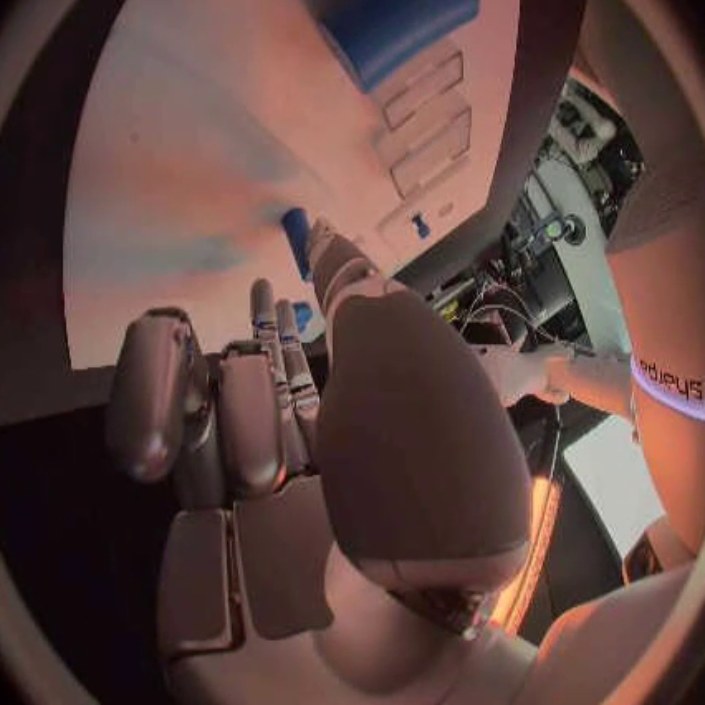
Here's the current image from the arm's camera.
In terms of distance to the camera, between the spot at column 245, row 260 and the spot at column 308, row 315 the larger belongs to the spot at column 308, row 315.
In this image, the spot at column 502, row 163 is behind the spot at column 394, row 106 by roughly 114 millimetres.
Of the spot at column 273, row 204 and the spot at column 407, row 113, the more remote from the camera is the spot at column 273, row 204.
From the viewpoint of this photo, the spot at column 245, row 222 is 123 millimetres away.
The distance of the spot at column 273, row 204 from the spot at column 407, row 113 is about 94 millimetres.
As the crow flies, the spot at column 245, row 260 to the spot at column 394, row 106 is 132 millimetres.
